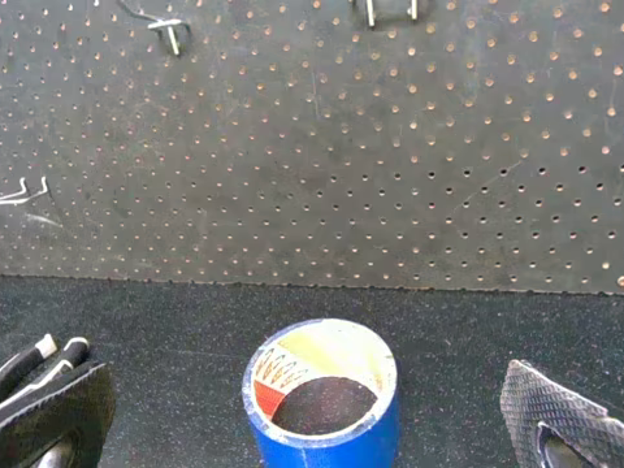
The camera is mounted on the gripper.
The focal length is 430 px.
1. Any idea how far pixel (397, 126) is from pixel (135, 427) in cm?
~28.4 cm
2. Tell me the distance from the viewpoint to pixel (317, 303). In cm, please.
~37.9 cm
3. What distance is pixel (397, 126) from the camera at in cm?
~32.3 cm
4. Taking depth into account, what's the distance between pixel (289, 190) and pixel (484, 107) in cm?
~16.5 cm
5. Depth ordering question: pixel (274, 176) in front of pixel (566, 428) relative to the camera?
no
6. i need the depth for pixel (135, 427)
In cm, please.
~28.6 cm
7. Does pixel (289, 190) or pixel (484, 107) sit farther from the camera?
pixel (289, 190)
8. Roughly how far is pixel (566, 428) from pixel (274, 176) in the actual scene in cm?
~31.2 cm
